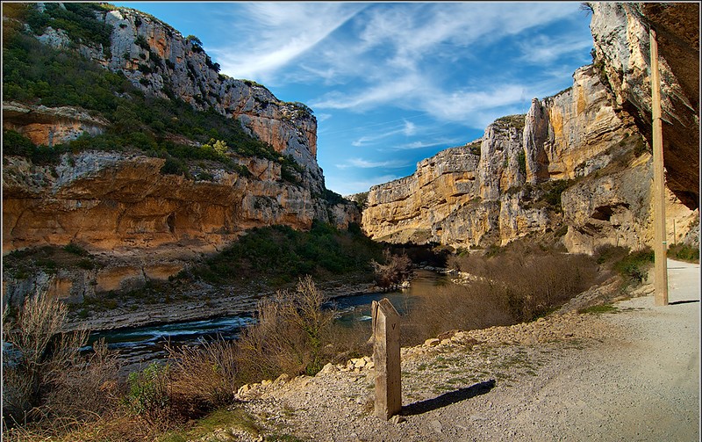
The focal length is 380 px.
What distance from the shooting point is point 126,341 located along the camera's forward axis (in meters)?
18.9

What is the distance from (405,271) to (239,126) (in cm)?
3082

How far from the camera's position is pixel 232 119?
183ft

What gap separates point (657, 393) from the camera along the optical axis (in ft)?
18.4

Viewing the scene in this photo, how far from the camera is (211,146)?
39281 mm

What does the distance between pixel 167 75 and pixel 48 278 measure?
96.7 feet

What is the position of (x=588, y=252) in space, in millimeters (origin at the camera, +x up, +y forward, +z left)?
(-2202, 26812, -16545)

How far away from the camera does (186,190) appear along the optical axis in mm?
31312

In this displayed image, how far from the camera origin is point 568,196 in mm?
31719

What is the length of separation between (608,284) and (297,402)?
1565 centimetres

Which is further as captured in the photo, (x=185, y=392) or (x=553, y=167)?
(x=553, y=167)

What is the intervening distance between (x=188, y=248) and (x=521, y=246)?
105ft

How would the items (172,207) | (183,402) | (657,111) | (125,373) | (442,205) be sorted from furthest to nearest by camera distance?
(442,205)
(172,207)
(125,373)
(183,402)
(657,111)

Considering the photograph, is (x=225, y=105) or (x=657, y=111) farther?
(x=225, y=105)

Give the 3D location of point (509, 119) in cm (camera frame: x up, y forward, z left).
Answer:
(1765, 6669, -2746)

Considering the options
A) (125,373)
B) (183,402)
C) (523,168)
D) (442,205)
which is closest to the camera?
(183,402)

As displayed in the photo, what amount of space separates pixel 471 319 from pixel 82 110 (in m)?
28.3

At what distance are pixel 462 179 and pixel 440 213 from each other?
8203 mm

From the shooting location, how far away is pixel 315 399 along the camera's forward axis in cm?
688

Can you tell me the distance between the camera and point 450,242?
6556cm

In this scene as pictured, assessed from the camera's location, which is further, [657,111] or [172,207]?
[172,207]

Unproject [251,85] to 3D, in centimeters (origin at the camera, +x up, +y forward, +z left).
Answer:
(2188, 6228, 1613)

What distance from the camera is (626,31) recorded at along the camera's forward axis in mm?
5203
